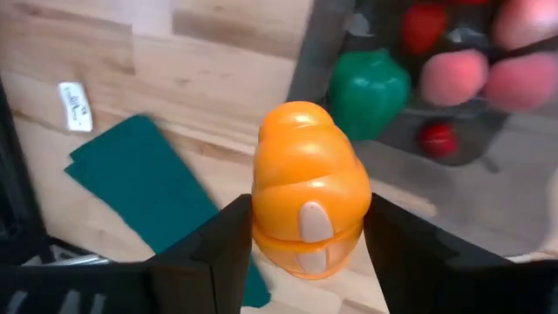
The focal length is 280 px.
[request] What three-part shift, in the hand's frame, reaches the orange toy vegetable? Answer in mm. A rough figure will do. Use a full sentence.
[reply] I can touch the orange toy vegetable with my fingertips by moving 3 mm left, 17 mm up and 18 mm back.
